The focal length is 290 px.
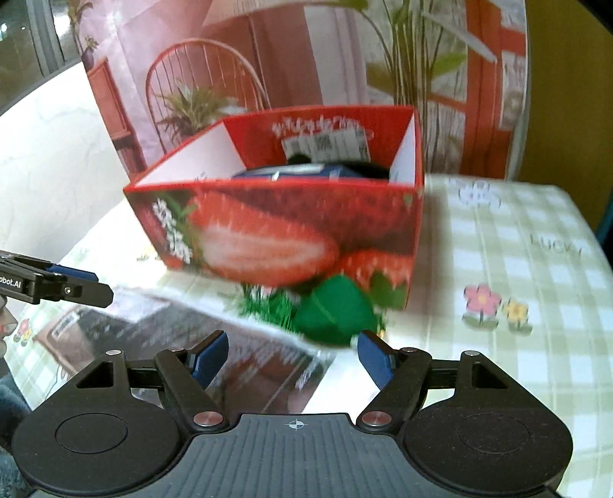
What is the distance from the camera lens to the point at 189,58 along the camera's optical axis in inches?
19.50

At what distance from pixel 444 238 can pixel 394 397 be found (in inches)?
11.86

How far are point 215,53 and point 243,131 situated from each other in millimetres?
256

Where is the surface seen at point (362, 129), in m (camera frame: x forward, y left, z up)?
(0.356, -0.093, 0.191)

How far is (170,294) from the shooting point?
0.332 m

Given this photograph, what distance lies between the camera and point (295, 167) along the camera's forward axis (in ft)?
0.951

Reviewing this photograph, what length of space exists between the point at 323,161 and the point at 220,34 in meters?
0.377

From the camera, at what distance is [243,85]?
20.19 inches

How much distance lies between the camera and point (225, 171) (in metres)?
0.436

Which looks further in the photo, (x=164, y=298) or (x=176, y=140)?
(x=176, y=140)

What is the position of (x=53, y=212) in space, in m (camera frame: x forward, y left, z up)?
(0.881, 1.030, 0.235)

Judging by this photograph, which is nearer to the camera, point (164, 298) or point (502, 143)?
point (164, 298)

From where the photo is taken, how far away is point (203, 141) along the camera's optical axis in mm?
390

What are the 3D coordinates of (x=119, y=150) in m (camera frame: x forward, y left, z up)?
(0.869, 0.663, 0.444)

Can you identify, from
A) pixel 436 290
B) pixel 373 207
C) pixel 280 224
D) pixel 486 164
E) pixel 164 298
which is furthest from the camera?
pixel 486 164

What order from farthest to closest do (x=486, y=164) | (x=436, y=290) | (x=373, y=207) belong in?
(x=486, y=164), (x=436, y=290), (x=373, y=207)

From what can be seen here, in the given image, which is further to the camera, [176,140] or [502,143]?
[176,140]

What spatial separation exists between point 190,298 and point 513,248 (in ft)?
1.307

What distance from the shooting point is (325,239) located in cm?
22.5

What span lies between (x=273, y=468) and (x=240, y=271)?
270 millimetres

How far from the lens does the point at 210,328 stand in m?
0.283

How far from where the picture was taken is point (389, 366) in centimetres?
9.5

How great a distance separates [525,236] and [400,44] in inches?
14.68
